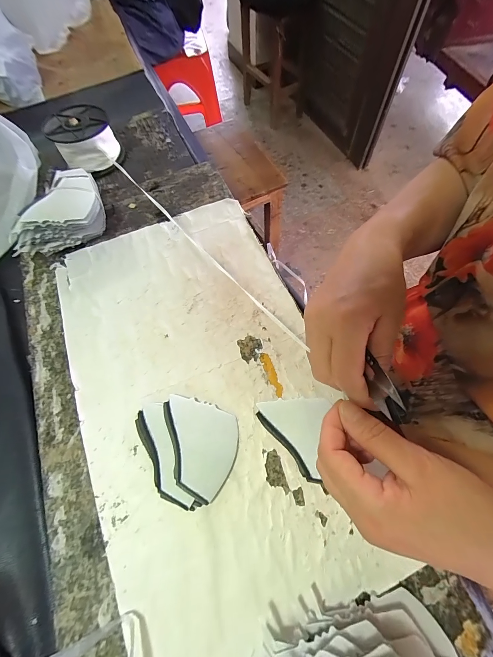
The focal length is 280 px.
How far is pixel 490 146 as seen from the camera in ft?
0.834

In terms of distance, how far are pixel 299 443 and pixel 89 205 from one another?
0.367m

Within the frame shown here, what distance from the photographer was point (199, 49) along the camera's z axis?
119.7cm

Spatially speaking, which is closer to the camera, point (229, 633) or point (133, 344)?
point (229, 633)

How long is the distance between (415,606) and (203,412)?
0.705 ft

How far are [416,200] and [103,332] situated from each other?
0.347m

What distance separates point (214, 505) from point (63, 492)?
139 millimetres

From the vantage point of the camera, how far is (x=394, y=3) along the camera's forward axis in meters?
0.977

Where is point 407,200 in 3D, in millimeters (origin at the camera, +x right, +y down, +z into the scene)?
(152, -121, 267)

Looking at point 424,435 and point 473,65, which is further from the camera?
point 473,65

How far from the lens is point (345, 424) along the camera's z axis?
207 mm

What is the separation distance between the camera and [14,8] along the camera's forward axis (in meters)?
0.667

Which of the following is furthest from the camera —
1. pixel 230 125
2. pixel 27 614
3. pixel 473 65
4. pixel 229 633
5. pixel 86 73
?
pixel 473 65

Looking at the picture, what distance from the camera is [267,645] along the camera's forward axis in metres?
0.194

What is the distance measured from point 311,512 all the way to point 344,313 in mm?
172

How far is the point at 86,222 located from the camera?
1.119ft

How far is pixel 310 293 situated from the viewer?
1179mm

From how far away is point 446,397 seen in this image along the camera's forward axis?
0.939ft

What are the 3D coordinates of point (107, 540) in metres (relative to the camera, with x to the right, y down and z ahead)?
(-0.118, 0.179, 0.239)

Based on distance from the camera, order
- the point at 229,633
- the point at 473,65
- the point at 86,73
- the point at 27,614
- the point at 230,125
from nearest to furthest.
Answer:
the point at 229,633
the point at 27,614
the point at 86,73
the point at 230,125
the point at 473,65

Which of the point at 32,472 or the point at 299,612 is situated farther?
the point at 32,472

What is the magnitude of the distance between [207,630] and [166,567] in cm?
5.1

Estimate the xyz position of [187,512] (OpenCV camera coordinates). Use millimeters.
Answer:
(-51, 158, 243)
